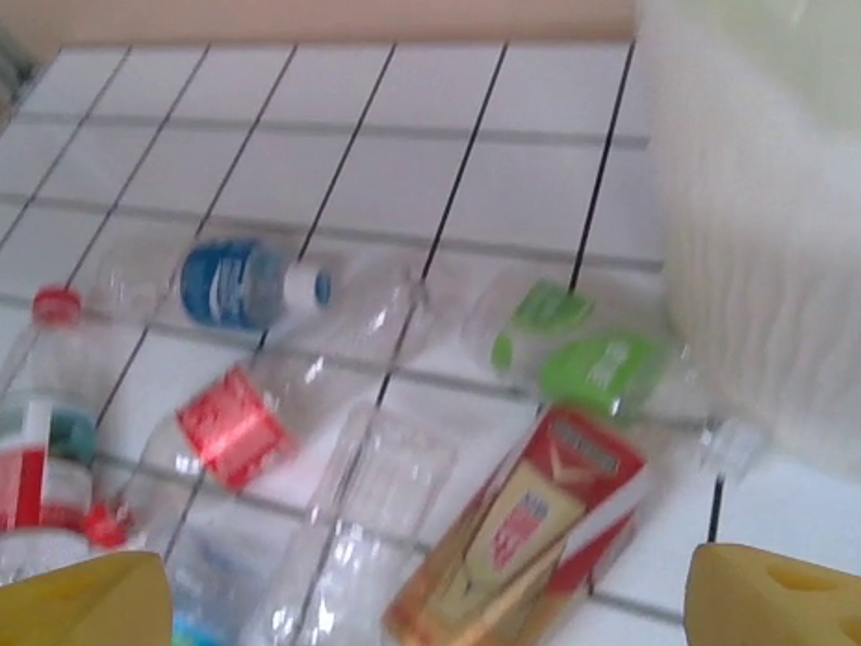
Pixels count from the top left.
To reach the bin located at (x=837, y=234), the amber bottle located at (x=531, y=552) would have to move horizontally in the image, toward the right.
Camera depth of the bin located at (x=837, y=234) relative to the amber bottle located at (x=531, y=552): closer.
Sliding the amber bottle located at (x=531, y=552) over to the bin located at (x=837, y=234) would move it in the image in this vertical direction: up.
